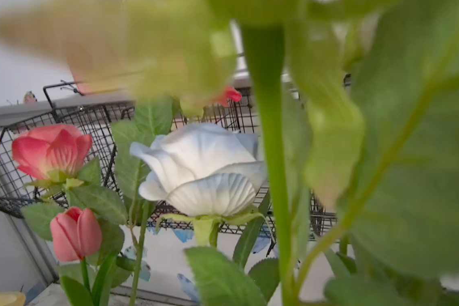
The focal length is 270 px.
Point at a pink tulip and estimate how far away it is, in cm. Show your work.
Position in the image: (75, 229)
Edges: (71, 207), (81, 259)
Size in pixels = sqrt((81 - 71)**2 + (259 - 207)**2) = 53 px
Physical size ~ 4.4 cm
Depth = focal length * physical size / size in pixels = 270 * 4.4 / 53 = 22.4 cm
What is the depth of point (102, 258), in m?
0.258
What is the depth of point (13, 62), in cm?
48.1
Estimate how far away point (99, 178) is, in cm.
28.5
